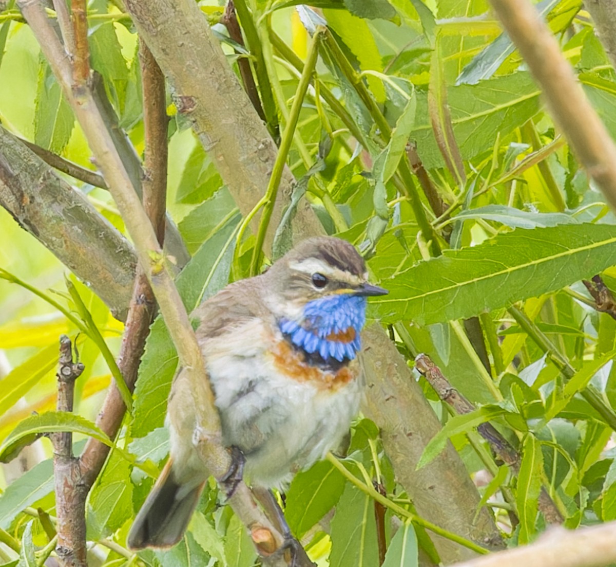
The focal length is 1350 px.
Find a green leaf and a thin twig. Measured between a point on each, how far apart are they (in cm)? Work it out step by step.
Green leaf: pixel (159, 341), depth ≈ 47.7 cm
Thin twig: pixel (284, 149), depth ≈ 46.5 cm
Offset across the image ≈ 8.0 cm
Depth offset = 47.7 - 46.5 = 1.2 cm
Total distance = sqrt(offset across the image^2 + depth offset^2) = sqrt(8.0^2 + 1.2^2) = 8.1 cm
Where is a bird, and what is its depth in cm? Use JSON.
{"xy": [268, 379], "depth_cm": 49.2}
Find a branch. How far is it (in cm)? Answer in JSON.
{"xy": [410, 446], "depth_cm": 48.5}
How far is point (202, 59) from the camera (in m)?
0.467
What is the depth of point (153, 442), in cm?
48.9
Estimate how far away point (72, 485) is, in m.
0.483
